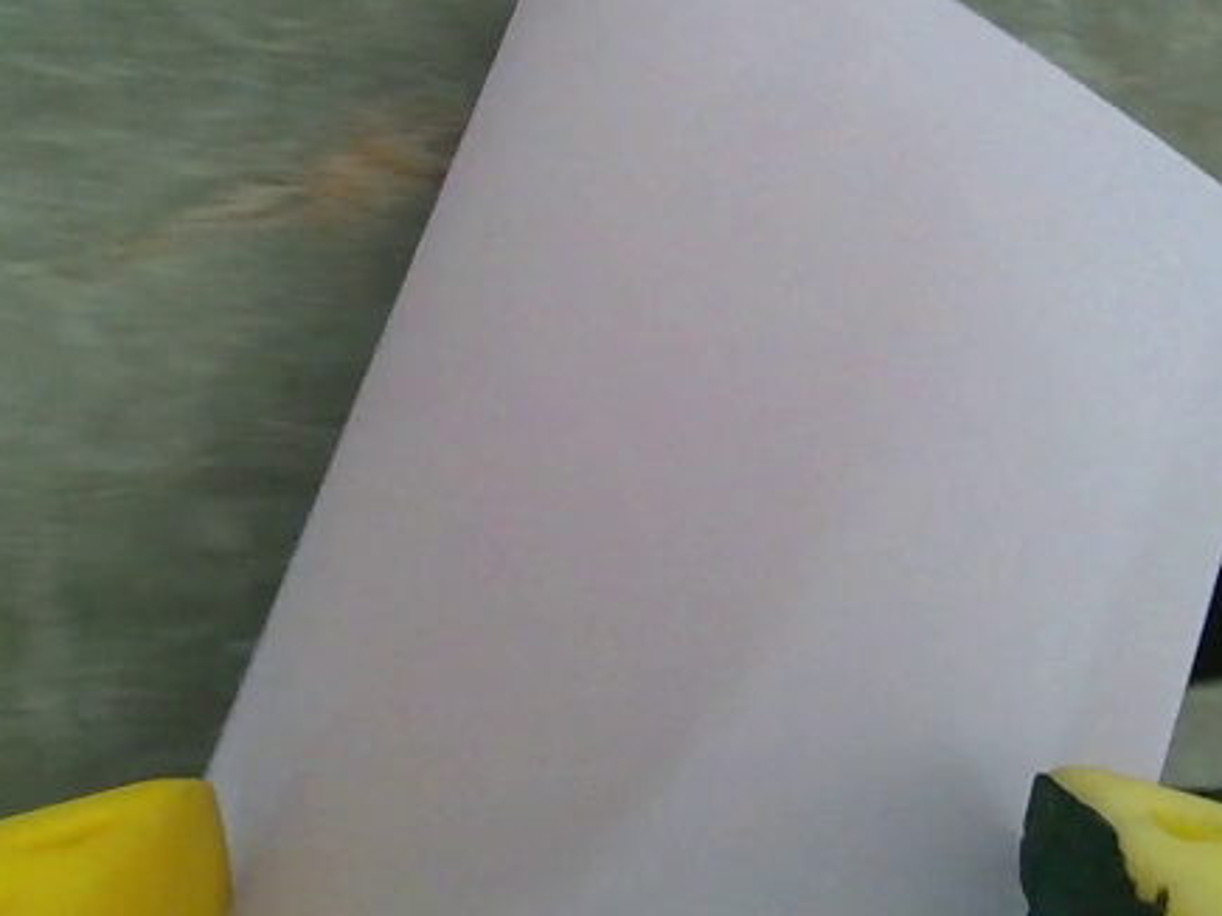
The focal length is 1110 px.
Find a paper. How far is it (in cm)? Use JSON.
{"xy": [776, 504], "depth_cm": 10.3}
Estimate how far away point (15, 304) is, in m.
0.117
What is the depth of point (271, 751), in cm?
9.8
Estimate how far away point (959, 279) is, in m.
0.109
